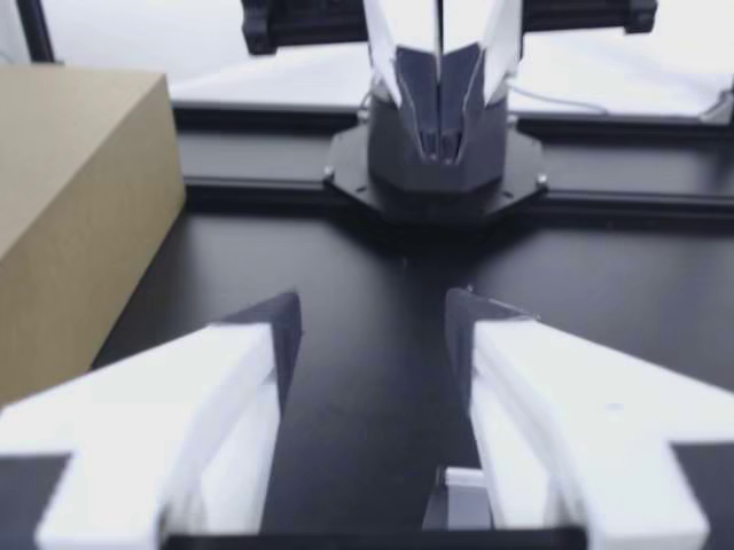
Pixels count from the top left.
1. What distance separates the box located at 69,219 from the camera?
about 443 millimetres
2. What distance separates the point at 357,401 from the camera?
about 463 millimetres
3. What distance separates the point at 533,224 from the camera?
about 624 millimetres
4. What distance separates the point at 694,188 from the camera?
about 670 millimetres
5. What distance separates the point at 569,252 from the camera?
about 591 millimetres
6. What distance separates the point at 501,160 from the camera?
about 638 millimetres
